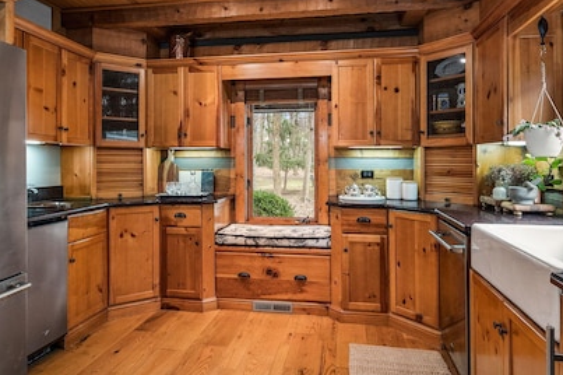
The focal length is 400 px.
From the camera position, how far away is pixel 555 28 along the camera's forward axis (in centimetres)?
243

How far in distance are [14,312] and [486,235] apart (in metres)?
2.41

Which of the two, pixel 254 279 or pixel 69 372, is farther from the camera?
pixel 254 279

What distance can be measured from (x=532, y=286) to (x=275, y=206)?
290 centimetres

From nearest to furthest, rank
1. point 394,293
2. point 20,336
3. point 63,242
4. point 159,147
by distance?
point 20,336, point 63,242, point 394,293, point 159,147

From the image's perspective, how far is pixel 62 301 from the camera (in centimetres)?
266

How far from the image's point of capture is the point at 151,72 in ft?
12.3

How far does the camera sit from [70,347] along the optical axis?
2767mm

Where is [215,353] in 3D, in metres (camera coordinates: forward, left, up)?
(2.74, 0.45, -1.12)

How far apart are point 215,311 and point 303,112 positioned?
2.06 m

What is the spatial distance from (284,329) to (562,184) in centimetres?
213

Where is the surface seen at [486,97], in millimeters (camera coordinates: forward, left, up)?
(2818, -1425, 634)

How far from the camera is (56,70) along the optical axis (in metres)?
3.05

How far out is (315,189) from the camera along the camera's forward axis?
4028 mm

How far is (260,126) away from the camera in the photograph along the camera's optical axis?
409 centimetres

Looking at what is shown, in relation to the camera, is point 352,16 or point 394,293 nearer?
point 394,293

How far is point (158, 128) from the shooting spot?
3.76 m

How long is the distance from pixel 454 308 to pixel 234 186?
7.77ft

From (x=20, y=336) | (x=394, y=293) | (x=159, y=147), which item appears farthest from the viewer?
(x=159, y=147)

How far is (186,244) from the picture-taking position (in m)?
3.47

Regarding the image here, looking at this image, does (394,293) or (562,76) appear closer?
(562,76)

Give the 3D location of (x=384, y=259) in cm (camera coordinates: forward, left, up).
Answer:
(322, -81, -56)

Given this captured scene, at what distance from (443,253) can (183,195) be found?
217 cm
